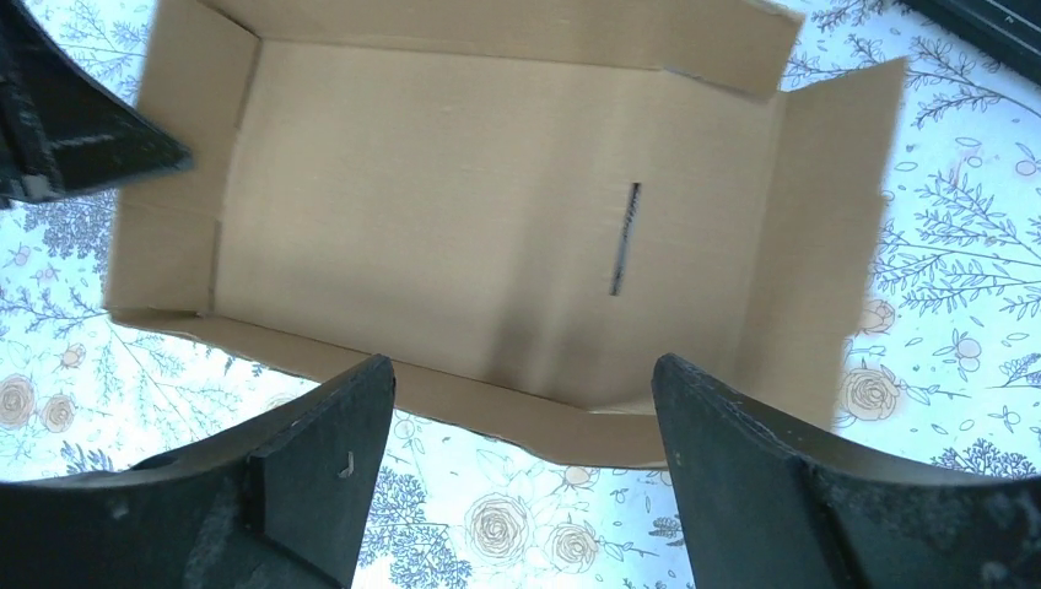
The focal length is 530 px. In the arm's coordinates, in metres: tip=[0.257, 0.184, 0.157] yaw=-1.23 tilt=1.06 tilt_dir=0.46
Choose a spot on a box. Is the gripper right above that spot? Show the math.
Box: at (514, 193)
Going straight down, the gripper lands at: (579, 377)
Error right in the picture: about -0.032 m
Error up in the picture: about 0.099 m
Picture right, in the arm's axes = (cos(yaw), sin(yaw)) = (cos(-1.23), sin(-1.23)) = (0.334, -0.942)
Picture up, in the arm's axes = (-sin(yaw), cos(yaw)) = (0.942, 0.334)
Move = error right * picture right + error up * picture up = -0.032 * (0.334, -0.942) + 0.099 * (0.942, 0.334) = (0.083, 0.063) m
New position = tip + move = (0.257, 0.184) + (0.083, 0.063) = (0.340, 0.247) m
Length of the move = sqrt(0.083^2 + 0.063^2) = 0.104 m
Lined up (within 0.02 m)? 0.104 >= 0.02, so no
